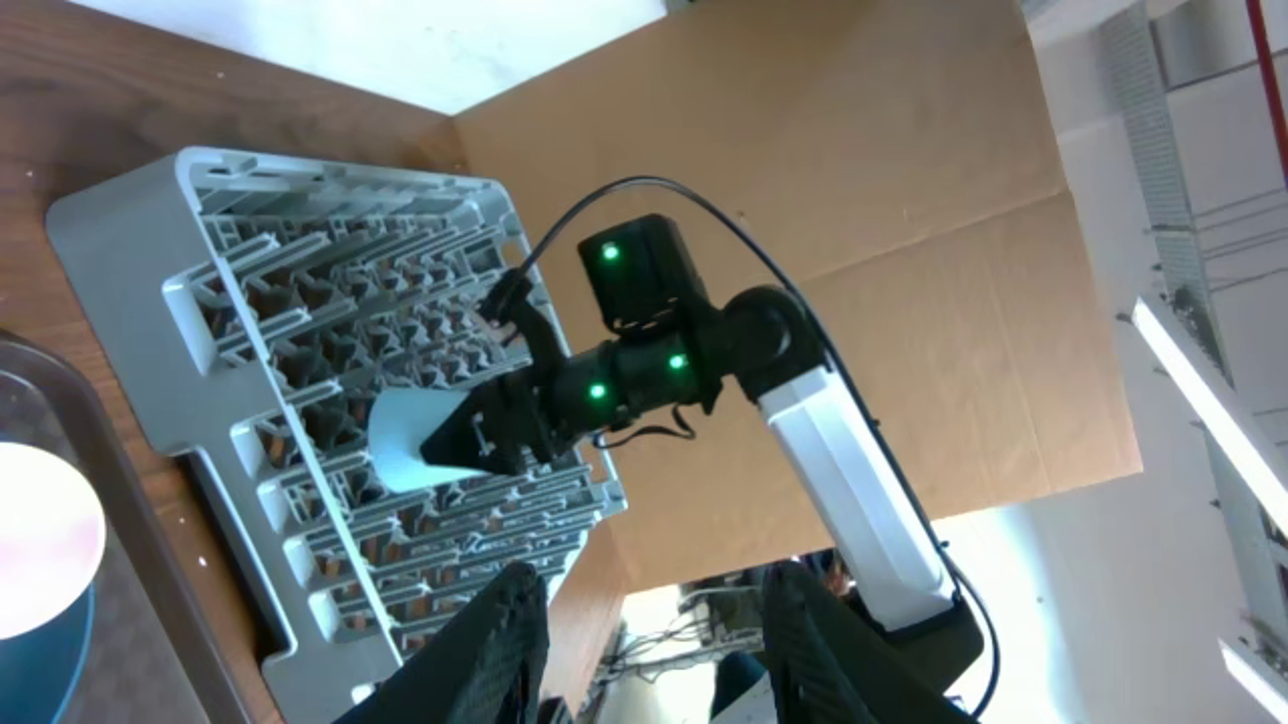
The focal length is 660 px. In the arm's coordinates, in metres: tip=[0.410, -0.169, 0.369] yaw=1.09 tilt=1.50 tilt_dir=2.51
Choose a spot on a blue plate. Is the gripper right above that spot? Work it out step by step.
Blue plate: pixel (43, 654)
Going straight down, the gripper lands: left of the image
Offset right in the image ≈ 0.075 m
Offset up in the image ≈ 0.105 m
Image right, in the arm's axes = (cos(yaw), sin(yaw)) = (cos(1.09), sin(1.09)) = (0.462, 0.887)
Image up, in the arm's axes = (-sin(yaw), cos(yaw)) = (-0.887, 0.462)
Move = offset right × image right + offset up × image up = 0.075 × (0.462, 0.887) + 0.105 × (-0.887, 0.462) = (-0.058, 0.115) m
Goal = tip + move = (0.410, -0.169) + (-0.058, 0.115) = (0.352, -0.054) m
Length of the move = √((-0.058)² + 0.115²) = 0.129 m
Lined up (within 0.02 m)? 0.129 ≥ 0.02, so no
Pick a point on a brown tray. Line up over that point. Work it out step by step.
Brown tray: pixel (153, 680)
Going straight down, the gripper lands: left of the image
Offset right in the image ≈ 0.145 m
Offset up in the image ≈ 0.134 m
Image right, in the arm's axes = (cos(yaw), sin(yaw)) = (cos(1.09), sin(1.09)) = (0.462, 0.887)
Image up, in the arm's axes = (-sin(yaw), cos(yaw)) = (-0.887, 0.462)
Move = offset right × image right + offset up × image up = 0.145 × (0.462, 0.887) + 0.134 × (-0.887, 0.462) = (-0.052, 0.191) m
Goal = tip + move = (0.410, -0.169) + (-0.052, 0.191) = (0.358, 0.022) m
Length of the move = √((-0.052)² + 0.191²) = 0.198 m
Already lined up (within 0.02 m)? 0.198 ≥ 0.02, so no
